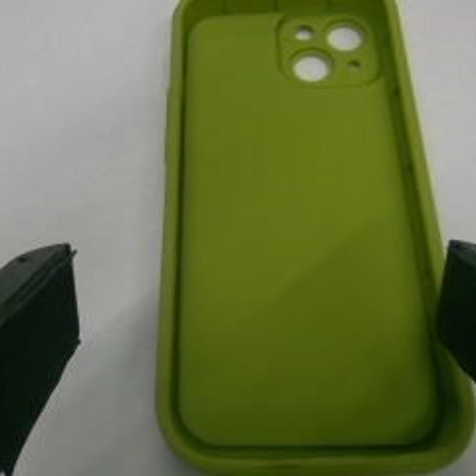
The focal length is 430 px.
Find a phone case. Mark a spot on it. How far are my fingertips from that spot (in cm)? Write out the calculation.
Where the fingertips would meet: pixel (249, 266), depth ≈ 11.4 cm
Phone case: pixel (312, 385), depth ≈ 11.6 cm
Forward = object depth − fingertip depth = 11.6 − 11.4 = 0.2 cm
Right of the fingertips ≈ 1.7 cm
Down from the fingertips ≈ 3.2 cm
Straight-line distance = √(forward² + right² + down²) = √(0.2² + 1.7² + 3.2²) = 3.6 cm
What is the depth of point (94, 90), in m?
0.157
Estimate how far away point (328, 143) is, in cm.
14.1
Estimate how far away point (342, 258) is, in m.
0.128
